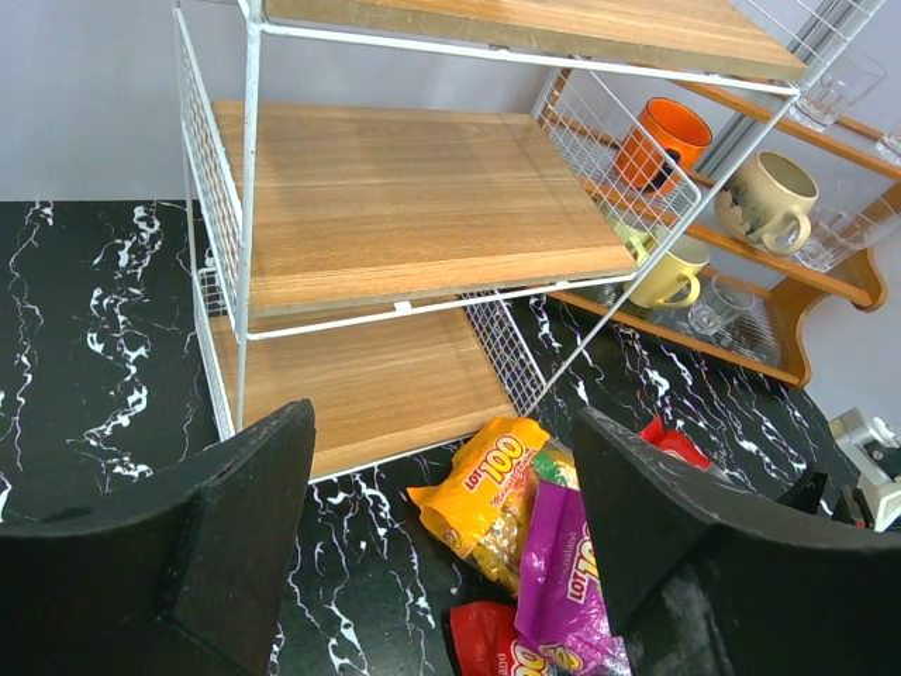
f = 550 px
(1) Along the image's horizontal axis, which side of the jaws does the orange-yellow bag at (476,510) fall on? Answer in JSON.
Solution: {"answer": "right"}
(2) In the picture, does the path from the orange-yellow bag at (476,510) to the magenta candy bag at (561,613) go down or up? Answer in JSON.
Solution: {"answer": "down"}
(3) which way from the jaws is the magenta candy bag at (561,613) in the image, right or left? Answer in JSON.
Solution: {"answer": "right"}
